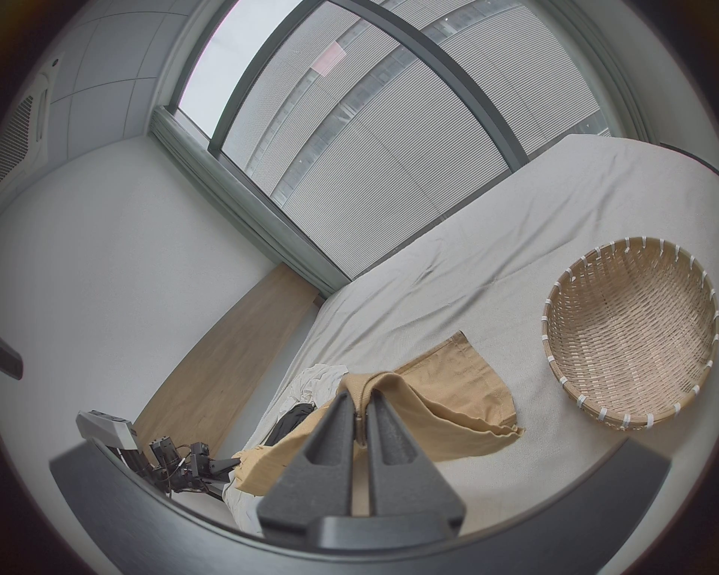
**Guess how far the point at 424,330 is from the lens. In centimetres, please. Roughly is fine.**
~49 centimetres.

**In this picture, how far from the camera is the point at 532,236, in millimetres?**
~399 millimetres.

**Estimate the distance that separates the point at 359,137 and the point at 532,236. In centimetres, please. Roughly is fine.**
~104 centimetres.

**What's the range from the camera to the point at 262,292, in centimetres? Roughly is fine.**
~123 centimetres.

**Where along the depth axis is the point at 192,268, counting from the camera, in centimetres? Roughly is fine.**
~100 centimetres.

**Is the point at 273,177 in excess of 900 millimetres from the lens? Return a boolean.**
True

